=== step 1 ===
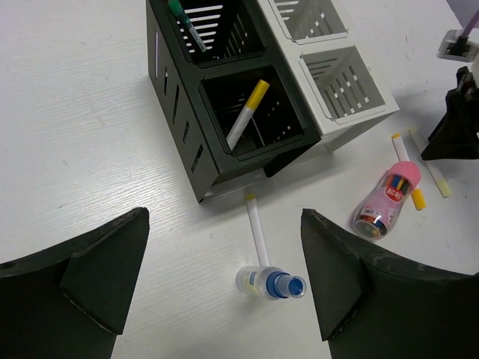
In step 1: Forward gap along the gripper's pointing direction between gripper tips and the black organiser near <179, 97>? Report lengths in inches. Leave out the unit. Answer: 6
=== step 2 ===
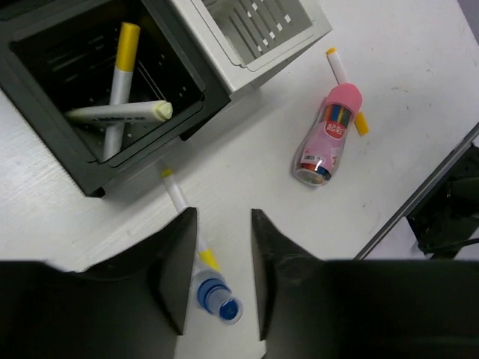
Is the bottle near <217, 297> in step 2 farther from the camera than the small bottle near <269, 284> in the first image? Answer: Nope
